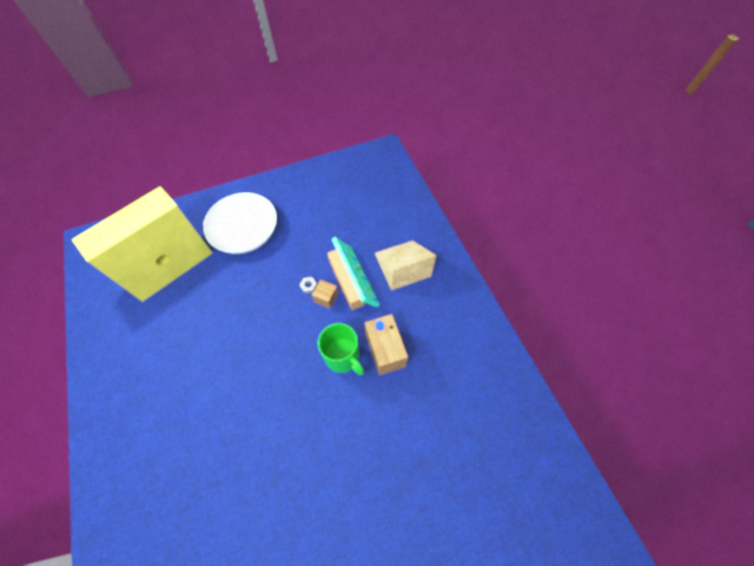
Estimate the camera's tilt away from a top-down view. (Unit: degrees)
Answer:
27°
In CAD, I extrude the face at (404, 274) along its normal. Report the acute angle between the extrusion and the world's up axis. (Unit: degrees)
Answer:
90°
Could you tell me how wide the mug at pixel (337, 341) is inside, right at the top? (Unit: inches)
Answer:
3 inches
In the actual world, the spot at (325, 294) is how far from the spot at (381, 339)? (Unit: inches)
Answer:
7 inches
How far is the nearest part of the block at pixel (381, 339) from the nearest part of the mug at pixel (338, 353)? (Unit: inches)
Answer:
1 inch
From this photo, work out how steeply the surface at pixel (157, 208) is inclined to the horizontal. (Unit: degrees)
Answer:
1°
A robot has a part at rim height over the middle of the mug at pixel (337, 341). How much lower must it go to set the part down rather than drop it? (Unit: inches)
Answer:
3 inches
